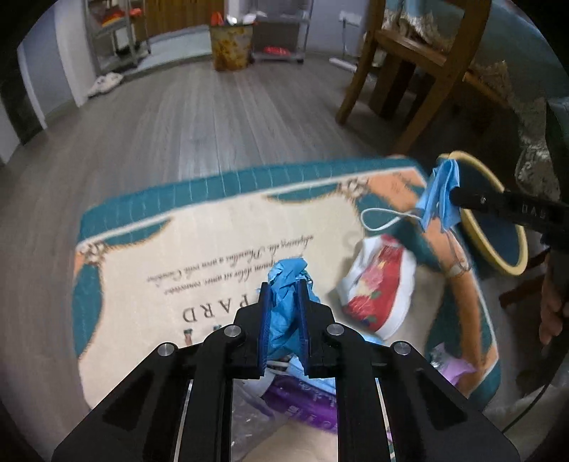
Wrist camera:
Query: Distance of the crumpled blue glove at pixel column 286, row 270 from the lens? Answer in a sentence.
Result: The crumpled blue glove at pixel column 286, row 270 appears at a camera distance of 5.5 inches.
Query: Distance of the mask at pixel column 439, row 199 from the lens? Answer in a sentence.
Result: The mask at pixel column 439, row 199 appears at a camera distance of 6.9 inches.
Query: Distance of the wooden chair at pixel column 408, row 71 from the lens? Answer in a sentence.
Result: The wooden chair at pixel column 408, row 71 appears at a camera distance of 23.5 inches.
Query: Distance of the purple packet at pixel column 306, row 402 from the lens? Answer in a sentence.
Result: The purple packet at pixel column 306, row 402 appears at a camera distance of 5.1 inches.
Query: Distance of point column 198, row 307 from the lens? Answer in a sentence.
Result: Point column 198, row 307 appears at a camera distance of 7.0 inches.
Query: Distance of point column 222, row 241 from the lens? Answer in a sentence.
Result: Point column 222, row 241 appears at a camera distance of 8.2 inches.
